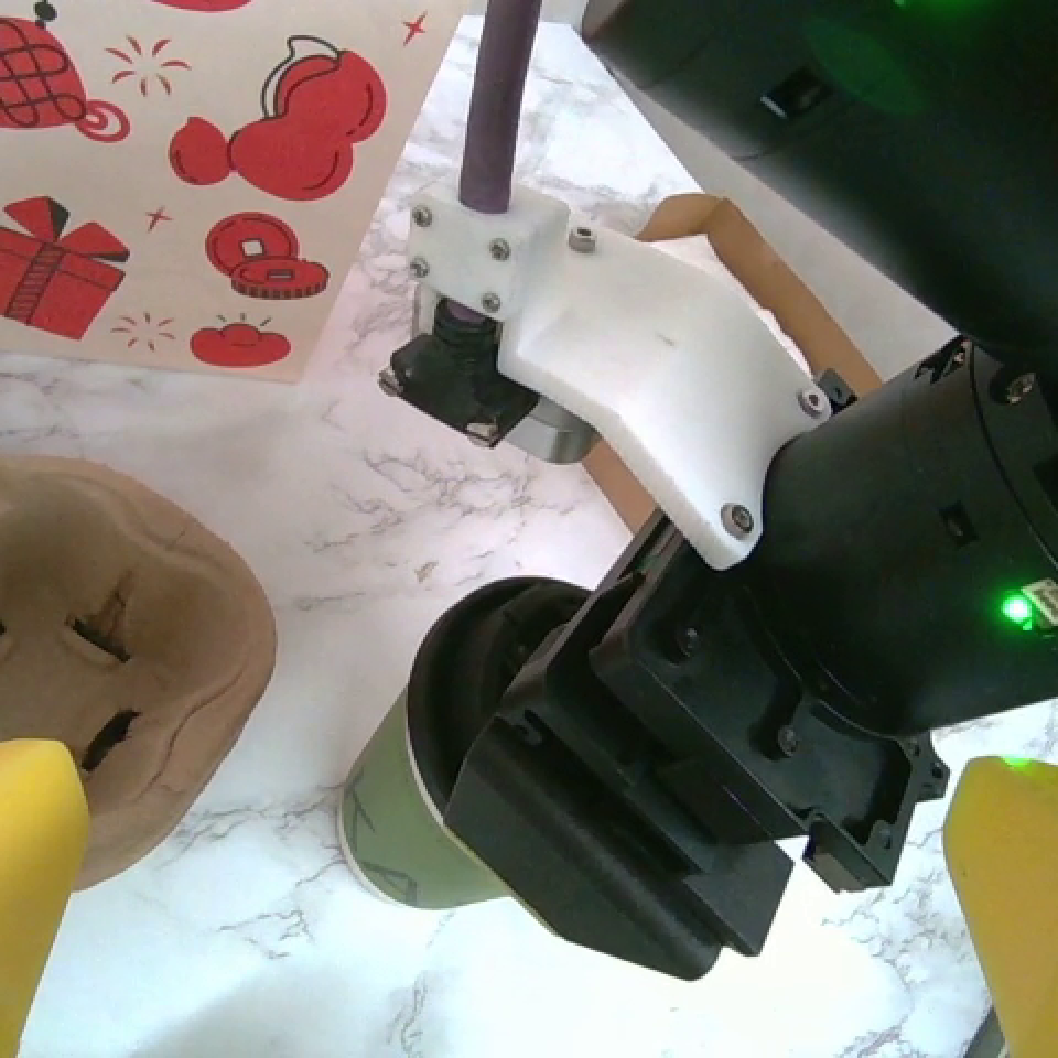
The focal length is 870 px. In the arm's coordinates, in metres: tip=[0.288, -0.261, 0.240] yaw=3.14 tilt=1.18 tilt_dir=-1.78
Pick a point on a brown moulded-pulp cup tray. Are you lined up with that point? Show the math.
Brown moulded-pulp cup tray: at (3, 596)
Going straight down, the gripper lands at: (178, 1001)
Gap right in the image ≈ -0.080 m
Gap up in the image ≈ 0.098 m
Image right, in the arm's axes = (cos(yaw), sin(yaw)) = (cos(3.14), sin(3.14)) = (-1.000, 0.002)
Image up, in the arm's axes = (-sin(yaw), cos(yaw)) = (-0.002, -1.000)
Move = gap right * image right + gap up * image up = -0.080 * (-1.000, 0.002) + 0.098 * (-0.002, -1.000) = (0.080, -0.098) m
Target = tip + move = (0.288, -0.261) + (0.080, -0.098) = (0.368, -0.359) m
Distance to move = sqrt(0.080^2 + (-0.098)^2) = 0.127 m
Lined up (within 0.02 m)? 0.127 >= 0.02, so no
